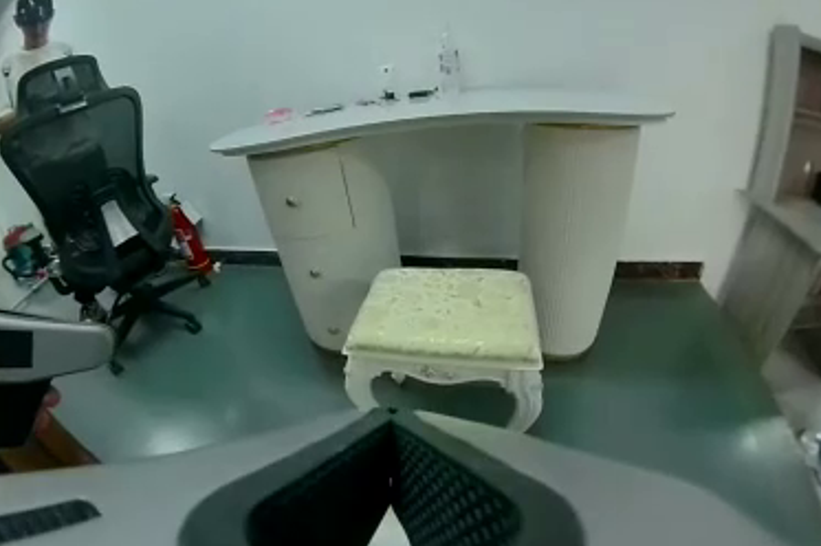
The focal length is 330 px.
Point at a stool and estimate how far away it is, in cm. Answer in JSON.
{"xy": [445, 315], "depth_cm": 58.7}
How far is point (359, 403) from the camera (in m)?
0.660
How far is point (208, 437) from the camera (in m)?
0.860
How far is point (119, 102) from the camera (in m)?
0.926
